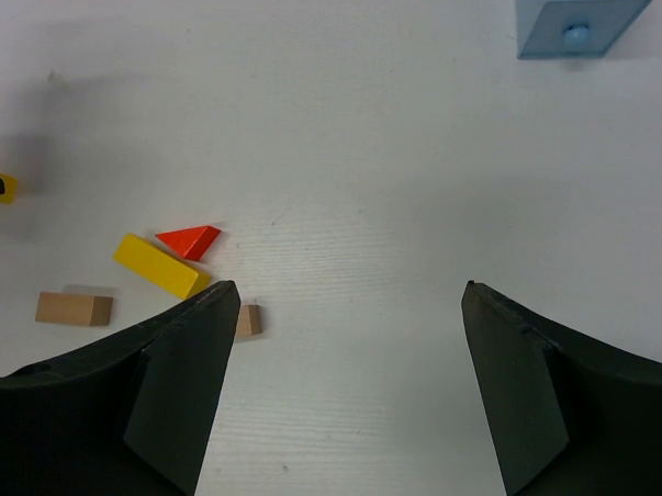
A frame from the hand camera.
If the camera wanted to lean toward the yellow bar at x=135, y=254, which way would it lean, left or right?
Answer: Left
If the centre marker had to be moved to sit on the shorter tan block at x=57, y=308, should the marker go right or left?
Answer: Left
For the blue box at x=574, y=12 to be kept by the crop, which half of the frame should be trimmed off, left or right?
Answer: Left
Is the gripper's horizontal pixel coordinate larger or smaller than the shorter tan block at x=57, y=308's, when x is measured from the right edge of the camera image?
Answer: Smaller
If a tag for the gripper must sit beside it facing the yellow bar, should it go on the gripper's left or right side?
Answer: Left
